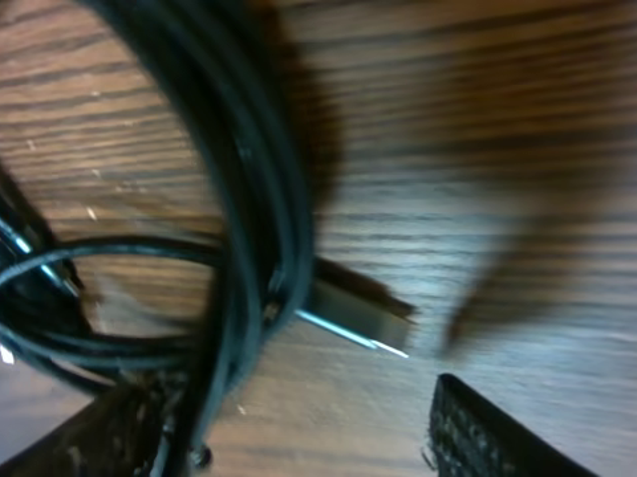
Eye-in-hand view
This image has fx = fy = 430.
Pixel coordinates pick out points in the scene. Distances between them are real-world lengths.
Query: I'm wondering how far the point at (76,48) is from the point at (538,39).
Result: ~9.0 cm
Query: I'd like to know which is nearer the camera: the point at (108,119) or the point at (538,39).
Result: The point at (538,39) is closer to the camera.
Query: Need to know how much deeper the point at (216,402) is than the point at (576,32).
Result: The point at (216,402) is 5.7 cm farther back.
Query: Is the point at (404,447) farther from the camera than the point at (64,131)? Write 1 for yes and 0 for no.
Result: 1
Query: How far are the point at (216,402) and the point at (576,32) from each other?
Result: Roughly 11.7 cm.
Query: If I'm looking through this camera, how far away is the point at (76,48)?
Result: Approximately 9.1 cm.
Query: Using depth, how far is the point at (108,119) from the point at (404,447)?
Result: Roughly 12.0 cm.
